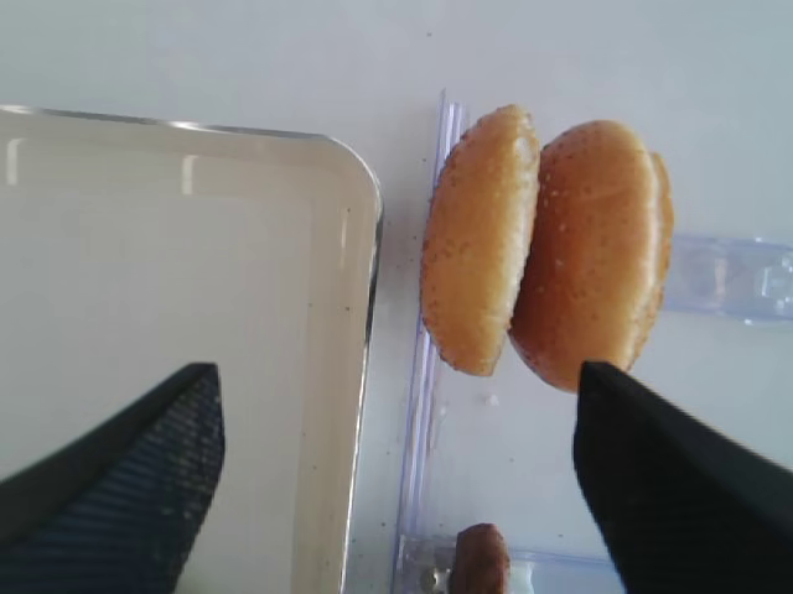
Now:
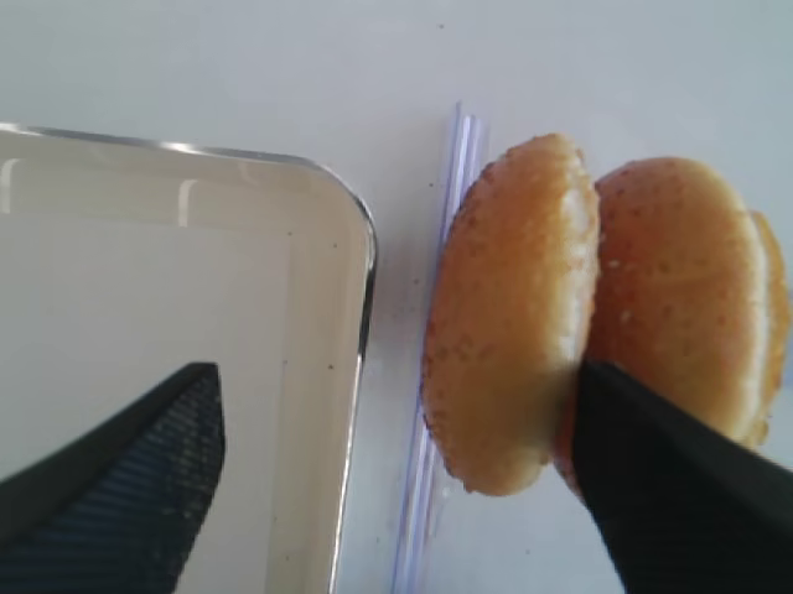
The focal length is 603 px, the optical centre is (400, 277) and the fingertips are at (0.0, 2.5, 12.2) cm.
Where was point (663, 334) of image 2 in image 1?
[587, 234]
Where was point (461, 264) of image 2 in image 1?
[446, 194]
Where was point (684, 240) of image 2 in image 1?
[601, 171]
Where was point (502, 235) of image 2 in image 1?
[473, 170]
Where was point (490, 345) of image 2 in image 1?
[467, 243]
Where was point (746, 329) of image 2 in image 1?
[643, 226]
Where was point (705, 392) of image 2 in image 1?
[616, 271]
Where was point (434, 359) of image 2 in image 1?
[428, 264]
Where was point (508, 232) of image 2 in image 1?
[477, 167]
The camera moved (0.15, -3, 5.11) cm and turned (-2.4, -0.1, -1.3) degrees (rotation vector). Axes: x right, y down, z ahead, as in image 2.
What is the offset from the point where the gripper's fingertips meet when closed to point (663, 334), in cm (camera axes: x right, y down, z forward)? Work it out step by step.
Match in image 1: (587, 234)
Lens distortion: small
Without the rotation = (587, 234) rotated by (2.4, 0.1, 1.3) degrees = (590, 213)
Parallax in y = 213 - 334 = -121 px
Pixels from centre = 213 - 277 = -64 px
Depth = (focal length · move down - pixels from centre · move ahead) / parallax = (603 · (-3) - (-64) · 5.11) / (-121) = (-1809 - (-327.04)) / (-121) = -1481.96 / (-121) = 12.2 cm
Right of the camera = (x - centre x) · depth / focal length = (663 - 400) · 12.2 / 603 = 5.3 cm
Down from the camera = (y - centre y) · depth / focal length = (334 - 277) · 12.2 / 603 = 1.2 cm
Offset = (right, down, depth) - fingertips = (5.3, 1.2, 12.2) - (0.0, 2.5, 12.2) = (5.3, -1.3, 0.0) cm
If I closed now, would that point be between the fingertips? no
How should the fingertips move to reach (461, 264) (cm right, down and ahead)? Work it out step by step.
Match in image 1: (446, 194)
Lens distortion: small
Without the rotation = (446, 194) rotated by (2.4, 0.1, 1.3) degrees = (450, 169)
Parallax in y = 169 - 264 = -95 px
Pixels from centre = 169 - 277 = -108 px
Depth = (focal length · move down - pixels from centre · move ahead) / parallax = (603 · (-3) - (-108) · 5.11) / (-95) = (-1809 - (-551.88)) / (-95) = -1257.12 / (-95) = 13.2 cm
Right of the camera = (x - centre x) · depth / focal length = (461 - 400) · 13.2 / 603 = 1.3 cm
Down from the camera = (y - centre y) · depth / focal length = (264 - 277) · 13.2 / 603 = -0.3 cm
Offset = (right, down, depth) - fingertips = (1.3, -0.3, 13.2) - (0.0, 2.5, 12.2) = (1.3, -2.8, 1.0) cm
If I closed now, would that point be between the fingertips? no
